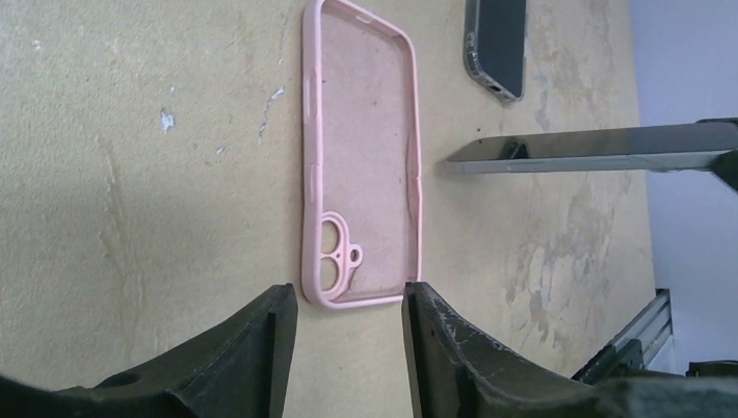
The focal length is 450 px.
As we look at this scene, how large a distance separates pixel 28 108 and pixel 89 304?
0.064 metres

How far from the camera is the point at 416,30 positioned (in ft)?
0.921

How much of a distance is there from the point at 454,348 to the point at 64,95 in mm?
144

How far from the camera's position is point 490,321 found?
1.050 ft

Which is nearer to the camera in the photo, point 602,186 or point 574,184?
point 574,184

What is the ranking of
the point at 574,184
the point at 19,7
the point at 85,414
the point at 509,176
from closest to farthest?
1. the point at 85,414
2. the point at 19,7
3. the point at 509,176
4. the point at 574,184

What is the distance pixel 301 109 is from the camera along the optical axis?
8.39 inches

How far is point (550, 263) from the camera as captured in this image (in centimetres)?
40.1

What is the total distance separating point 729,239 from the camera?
621mm

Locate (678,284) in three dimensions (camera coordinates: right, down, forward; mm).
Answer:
(476, 116, 673)

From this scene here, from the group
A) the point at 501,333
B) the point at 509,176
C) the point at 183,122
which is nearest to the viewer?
the point at 183,122

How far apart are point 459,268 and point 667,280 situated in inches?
22.21

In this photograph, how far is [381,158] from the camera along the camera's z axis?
0.249 metres

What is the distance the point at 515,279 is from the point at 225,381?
1.008 feet

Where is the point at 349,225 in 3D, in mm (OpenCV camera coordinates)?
(-10, 8, 226)

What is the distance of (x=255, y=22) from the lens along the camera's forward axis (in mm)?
198

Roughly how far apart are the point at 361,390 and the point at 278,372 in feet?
0.381

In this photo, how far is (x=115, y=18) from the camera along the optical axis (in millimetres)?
157

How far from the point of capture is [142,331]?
0.156m

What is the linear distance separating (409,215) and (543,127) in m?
0.213

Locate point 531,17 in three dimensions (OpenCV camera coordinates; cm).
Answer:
(14.9, -17.5, 40.8)

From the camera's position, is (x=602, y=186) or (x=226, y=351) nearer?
(x=226, y=351)

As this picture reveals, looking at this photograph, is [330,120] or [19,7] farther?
[330,120]
